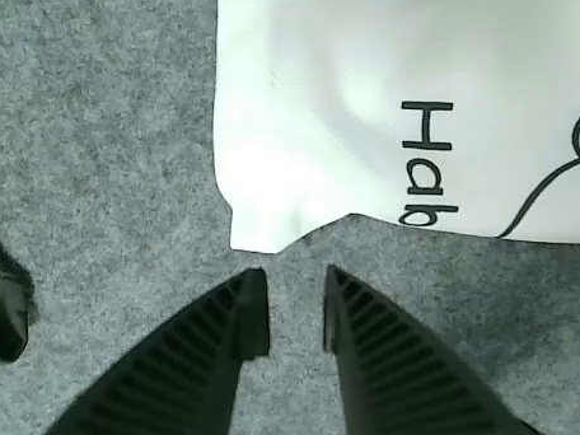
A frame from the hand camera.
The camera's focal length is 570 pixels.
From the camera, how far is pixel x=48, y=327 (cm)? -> 24.5 cm
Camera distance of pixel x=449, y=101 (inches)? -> 8.0 in
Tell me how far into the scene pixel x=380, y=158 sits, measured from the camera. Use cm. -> 21.0 cm
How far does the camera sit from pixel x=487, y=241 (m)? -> 0.224 m
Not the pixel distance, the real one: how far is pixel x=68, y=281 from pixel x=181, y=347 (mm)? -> 147 mm
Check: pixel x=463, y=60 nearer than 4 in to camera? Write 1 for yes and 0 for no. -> 0
